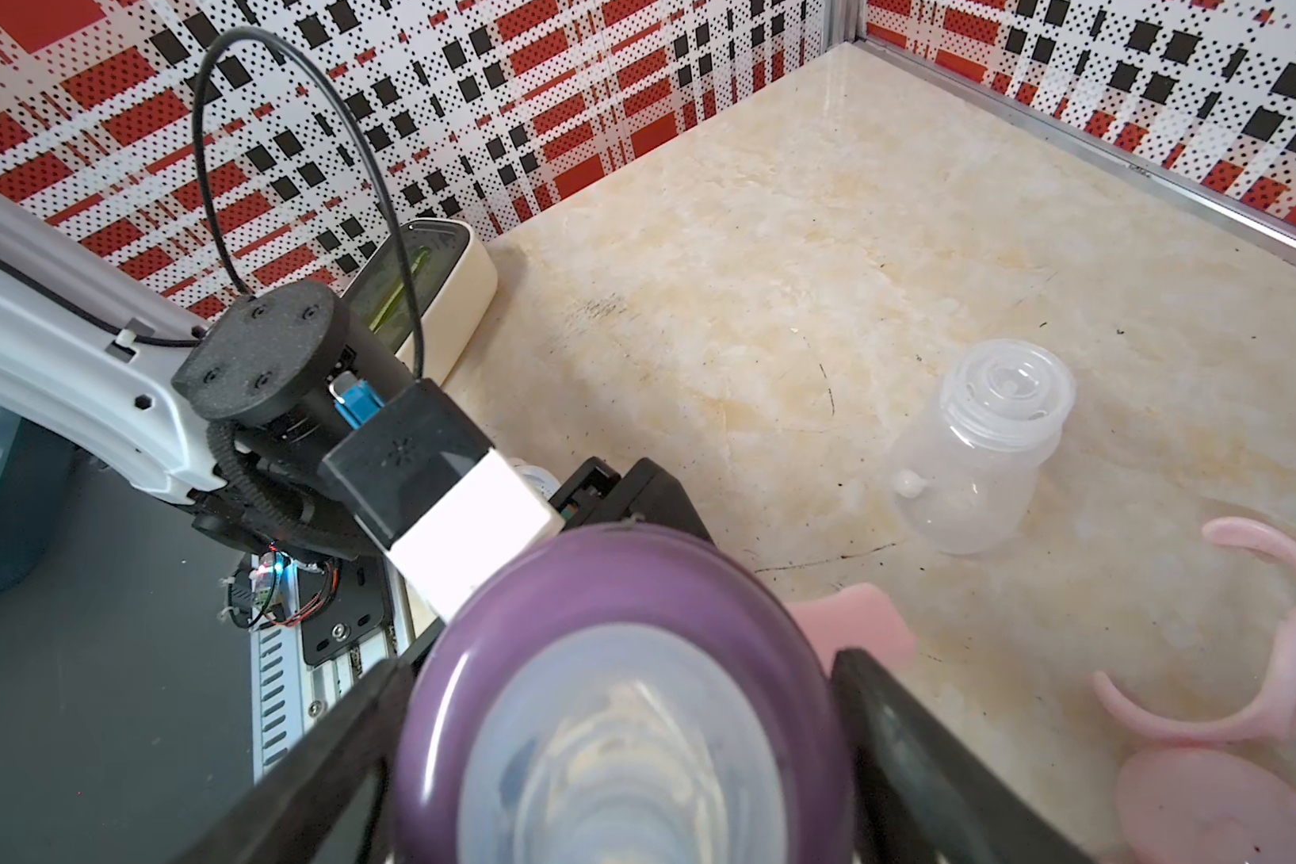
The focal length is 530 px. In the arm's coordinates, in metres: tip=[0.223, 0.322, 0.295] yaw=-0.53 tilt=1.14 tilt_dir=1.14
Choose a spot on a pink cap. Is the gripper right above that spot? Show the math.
Pink cap: pixel (1229, 818)
Where the gripper would land: (617, 701)
Error right in the picture ~ 0.223 m
Error up in the picture ~ -0.008 m
Picture right, in the arm's axes = (cos(yaw), sin(yaw)) = (cos(-0.53), sin(-0.53)) = (0.863, -0.506)
Picture up, in the arm's axes = (-sin(yaw), cos(yaw)) = (0.506, 0.863)
Move = error right * picture right + error up * picture up = 0.223 * (0.863, -0.506) + (-0.008) * (0.506, 0.863) = (0.188, -0.120) m
New position = tip + move = (0.223, 0.322) + (0.188, -0.120) = (0.411, 0.202) m
Length of the move = sqrt(0.188**2 + (-0.120)**2) = 0.223 m
Lined up (within 0.02 m)? 0.223 >= 0.02, so no
